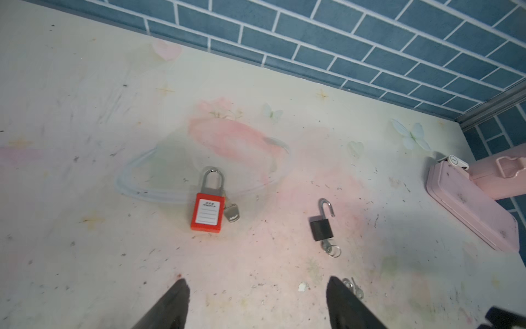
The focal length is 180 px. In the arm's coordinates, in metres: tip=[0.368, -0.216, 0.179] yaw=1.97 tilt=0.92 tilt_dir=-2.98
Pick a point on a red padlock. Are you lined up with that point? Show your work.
Red padlock: at (207, 212)
Spot straight below the gripper: (215, 275)
Offset right in the picture ~ -0.019 m
Offset up in the picture ~ 0.072 m
Picture right, in the arm's axes = (cos(yaw), sin(yaw)) = (cos(1.97), sin(1.97)) = (-0.389, 0.921)
Picture up, in the arm's axes = (-sin(yaw), cos(yaw)) = (-0.921, -0.389)
Move = offset right * picture right + offset up * picture up = -0.019 * (-0.389, 0.921) + 0.072 * (-0.921, -0.389) = (-0.059, -0.046) m
Goal = tip + move = (0.368, -0.216) + (-0.059, -0.046) = (0.309, -0.262) m
Length of the move = sqrt((-0.059)**2 + (-0.046)**2) = 0.075 m
Lined up (within 0.02 m)? 0.075 >= 0.02, so no
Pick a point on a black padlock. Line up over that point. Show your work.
Black padlock: at (321, 227)
Spot straight below the gripper: (215, 275)
Offset right in the picture ~ 0.158 m
Offset up in the picture ~ 0.061 m
Picture right, in the arm's axes = (cos(yaw), sin(yaw)) = (cos(1.97), sin(1.97)) = (-0.389, 0.921)
Picture up, in the arm's axes = (-sin(yaw), cos(yaw)) = (-0.921, -0.389)
Move = offset right * picture right + offset up * picture up = 0.158 * (-0.389, 0.921) + 0.061 * (-0.921, -0.389) = (-0.118, 0.122) m
Goal = tip + move = (0.368, -0.216) + (-0.118, 0.122) = (0.250, -0.094) m
Length of the move = sqrt((-0.118)**2 + 0.122**2) = 0.170 m
Already lined up (within 0.02 m)? 0.170 >= 0.02, so no
